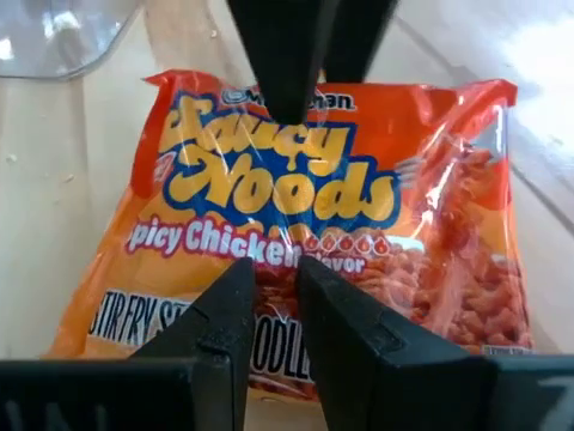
> Pick the farther one: the point at 156,317 or the point at 457,351.
a. the point at 156,317
b. the point at 457,351
a.
> What's the 3D distance the point at 350,249 to the point at 275,346?
a. 17 mm
b. 30 mm
b.
> How far into the scene is the point at 452,299, counting from the camera?
a. 97 mm
b. 205 mm
a.
> Work out how far the point at 275,346 is from the camera's viewpoint.
a. 93 mm
b. 163 mm
a.
> How far does the point at 350,249 lie from the point of view of this shot?
a. 160 mm
b. 100 mm
c. 255 mm
d. 406 mm
b.
> distance camera the point at 358,228
a. 102 mm
b. 60 mm
a.
> Find the distance between the point at 275,200 and the camera.
a. 436 mm
b. 213 mm
c. 104 mm
c.
